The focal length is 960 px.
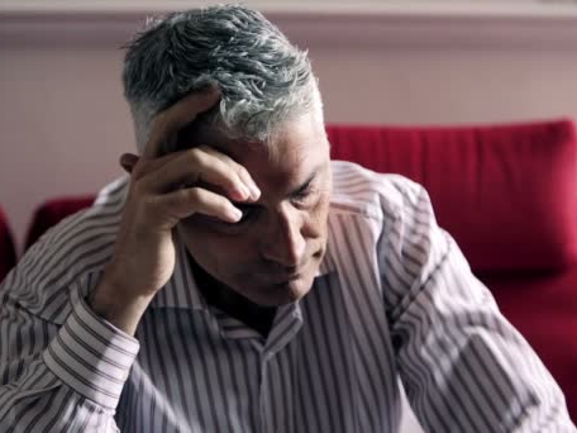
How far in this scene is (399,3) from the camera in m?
1.88

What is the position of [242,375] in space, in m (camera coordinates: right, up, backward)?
(-0.06, -0.21, -1.26)

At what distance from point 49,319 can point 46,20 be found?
0.83 metres

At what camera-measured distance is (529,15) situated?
6.15 ft

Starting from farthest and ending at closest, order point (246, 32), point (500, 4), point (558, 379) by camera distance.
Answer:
point (500, 4), point (558, 379), point (246, 32)

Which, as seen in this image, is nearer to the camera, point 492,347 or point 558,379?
point 492,347

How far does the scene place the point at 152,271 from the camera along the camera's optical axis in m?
1.08

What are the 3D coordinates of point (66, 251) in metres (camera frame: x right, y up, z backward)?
(-0.29, -0.05, -1.27)

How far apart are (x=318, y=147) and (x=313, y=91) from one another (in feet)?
0.21

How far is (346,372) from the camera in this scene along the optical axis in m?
1.30

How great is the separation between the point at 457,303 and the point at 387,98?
81cm

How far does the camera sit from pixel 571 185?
163 centimetres

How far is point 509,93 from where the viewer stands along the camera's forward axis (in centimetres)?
196

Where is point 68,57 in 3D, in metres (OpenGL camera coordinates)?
(-0.43, 0.31, -1.90)

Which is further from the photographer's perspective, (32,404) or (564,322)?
(564,322)

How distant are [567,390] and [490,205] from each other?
13.0 inches

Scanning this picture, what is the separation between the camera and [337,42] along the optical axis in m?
1.91

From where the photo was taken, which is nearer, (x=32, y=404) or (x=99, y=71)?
(x=32, y=404)

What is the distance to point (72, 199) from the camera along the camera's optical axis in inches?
66.9

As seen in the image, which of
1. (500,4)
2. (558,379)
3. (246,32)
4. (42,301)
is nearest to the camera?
(246,32)

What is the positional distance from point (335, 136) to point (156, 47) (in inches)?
24.2

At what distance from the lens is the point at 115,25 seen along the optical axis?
186cm

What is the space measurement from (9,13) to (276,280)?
0.99 meters
